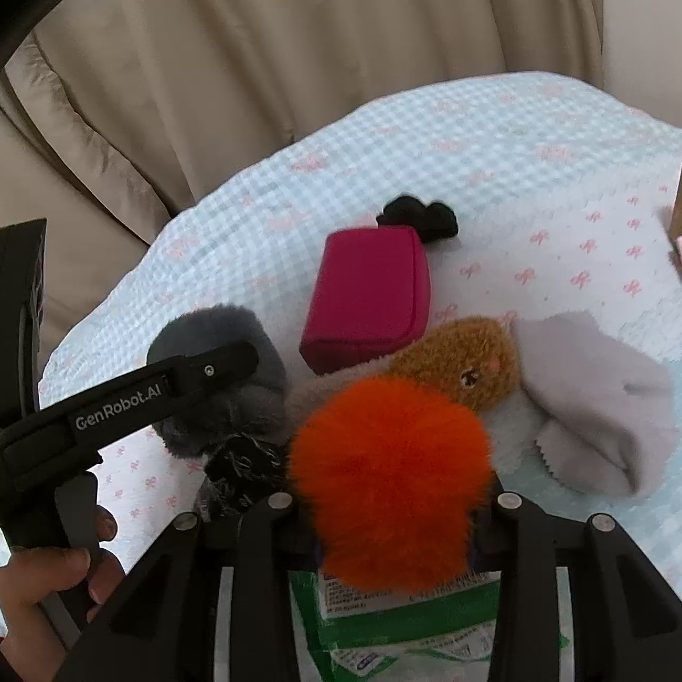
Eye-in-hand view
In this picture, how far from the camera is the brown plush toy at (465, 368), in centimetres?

About 13.3 cm

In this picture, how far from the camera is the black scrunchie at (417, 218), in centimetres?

About 21.1 cm

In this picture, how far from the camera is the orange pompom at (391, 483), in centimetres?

About 8.3 cm

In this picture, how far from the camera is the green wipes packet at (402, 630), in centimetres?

About 8.3 cm

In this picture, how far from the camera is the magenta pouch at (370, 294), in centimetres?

About 17.9 cm

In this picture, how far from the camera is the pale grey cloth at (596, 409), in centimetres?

About 13.2 cm

